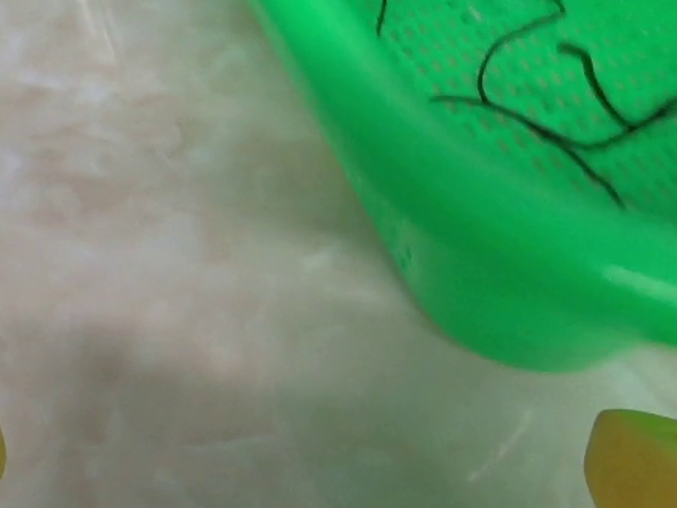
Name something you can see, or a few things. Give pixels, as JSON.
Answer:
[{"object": "green basket", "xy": [495, 291]}]

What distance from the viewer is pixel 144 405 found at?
0.155m

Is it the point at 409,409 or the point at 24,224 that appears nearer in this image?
the point at 409,409

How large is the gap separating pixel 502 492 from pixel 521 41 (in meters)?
0.179

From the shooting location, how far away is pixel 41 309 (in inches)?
6.62

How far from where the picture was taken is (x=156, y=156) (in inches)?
8.06

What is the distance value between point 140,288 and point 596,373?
13.2cm

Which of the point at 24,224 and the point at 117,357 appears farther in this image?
the point at 24,224

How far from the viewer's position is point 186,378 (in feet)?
0.523

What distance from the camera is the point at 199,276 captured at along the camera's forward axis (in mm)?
178

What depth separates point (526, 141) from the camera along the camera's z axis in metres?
0.212

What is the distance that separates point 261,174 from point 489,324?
0.297 feet

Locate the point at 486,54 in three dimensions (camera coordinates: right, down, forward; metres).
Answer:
(0.060, -0.081, 0.239)

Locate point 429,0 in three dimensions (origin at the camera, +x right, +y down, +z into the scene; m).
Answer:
(0.040, -0.113, 0.261)

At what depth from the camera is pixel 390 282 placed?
18.0 centimetres

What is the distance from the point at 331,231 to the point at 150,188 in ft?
0.210

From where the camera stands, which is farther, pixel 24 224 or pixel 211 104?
pixel 211 104

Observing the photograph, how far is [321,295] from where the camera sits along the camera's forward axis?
177 millimetres
